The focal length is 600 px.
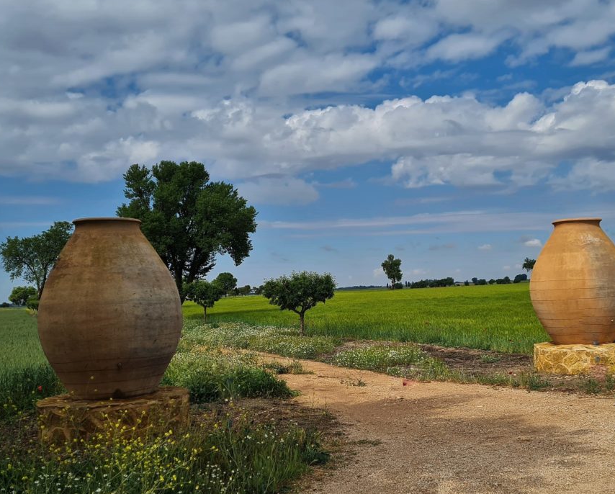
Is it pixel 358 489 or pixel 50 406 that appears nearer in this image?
pixel 358 489

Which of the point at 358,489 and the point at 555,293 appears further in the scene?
the point at 555,293

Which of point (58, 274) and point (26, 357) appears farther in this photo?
point (26, 357)

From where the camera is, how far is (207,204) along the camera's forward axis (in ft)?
135

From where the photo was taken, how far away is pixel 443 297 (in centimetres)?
4973

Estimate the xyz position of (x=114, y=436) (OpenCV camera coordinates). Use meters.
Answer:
(-1.94, 1.91, 6.16)

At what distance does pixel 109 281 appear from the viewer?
7.19 m

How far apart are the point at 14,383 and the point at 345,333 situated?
511 inches

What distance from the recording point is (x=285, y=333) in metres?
23.0

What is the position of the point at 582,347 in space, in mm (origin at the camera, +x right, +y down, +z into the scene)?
(5481, 2005, 11884)

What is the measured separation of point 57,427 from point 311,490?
3.38 meters

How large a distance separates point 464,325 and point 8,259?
66461mm

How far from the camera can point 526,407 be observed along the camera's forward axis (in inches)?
349

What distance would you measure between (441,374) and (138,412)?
6.86m

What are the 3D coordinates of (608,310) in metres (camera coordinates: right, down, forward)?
(6.07, 1.29, 11.97)

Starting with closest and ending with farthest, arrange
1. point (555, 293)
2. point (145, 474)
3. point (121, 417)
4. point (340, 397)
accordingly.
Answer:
1. point (145, 474)
2. point (121, 417)
3. point (340, 397)
4. point (555, 293)

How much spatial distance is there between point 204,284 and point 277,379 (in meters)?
27.0

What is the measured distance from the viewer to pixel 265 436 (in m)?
6.42

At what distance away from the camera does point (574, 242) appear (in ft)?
40.5

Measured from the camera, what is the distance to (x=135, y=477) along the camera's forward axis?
5.25 m

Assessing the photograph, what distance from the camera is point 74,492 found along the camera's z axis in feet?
16.9

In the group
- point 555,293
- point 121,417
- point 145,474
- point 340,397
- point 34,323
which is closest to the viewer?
point 145,474

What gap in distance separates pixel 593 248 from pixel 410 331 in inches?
327
